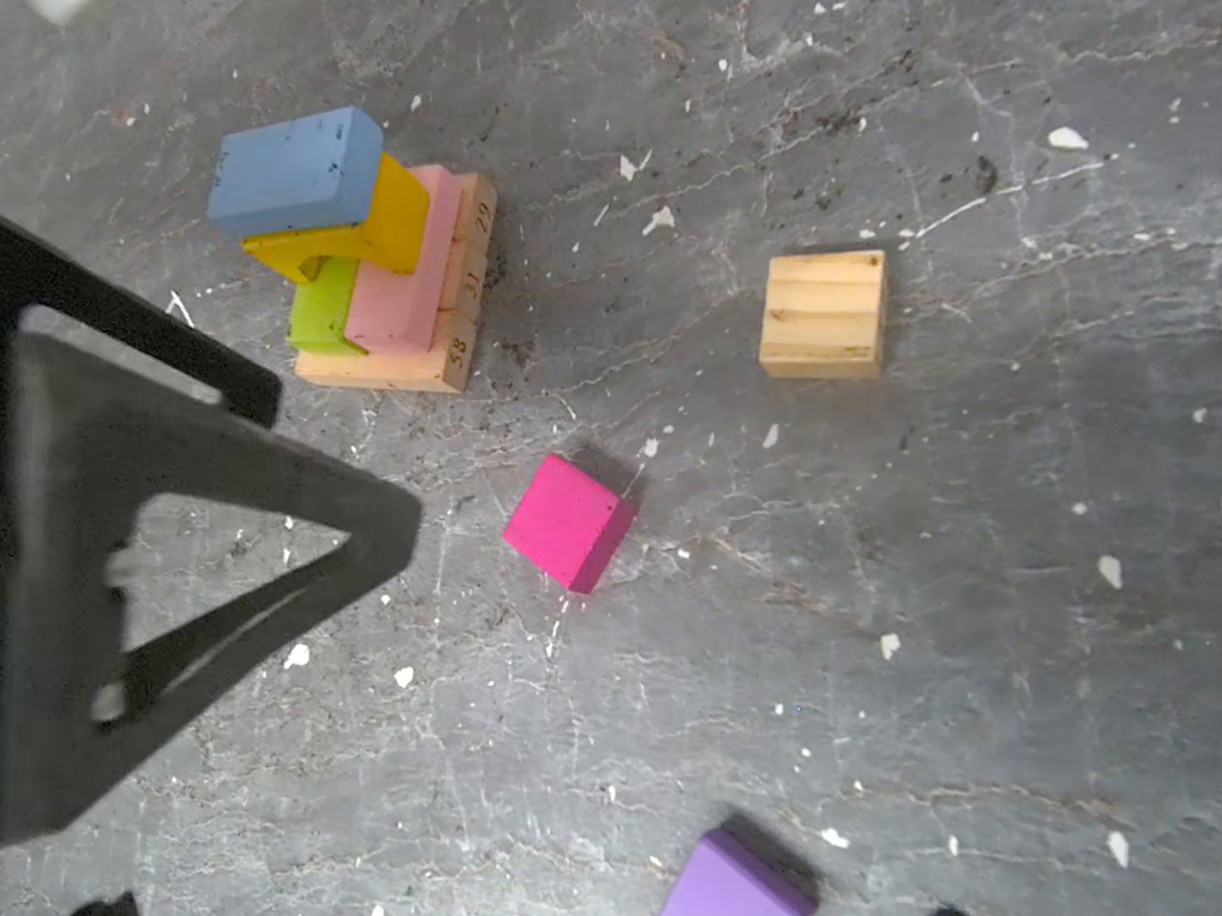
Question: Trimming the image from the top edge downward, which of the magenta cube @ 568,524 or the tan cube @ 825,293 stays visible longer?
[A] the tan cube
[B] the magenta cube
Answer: [B]

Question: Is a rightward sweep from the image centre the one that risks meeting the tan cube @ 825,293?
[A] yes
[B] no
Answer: [A]

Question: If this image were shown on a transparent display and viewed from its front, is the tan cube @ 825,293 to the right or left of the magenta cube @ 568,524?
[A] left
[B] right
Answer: [B]

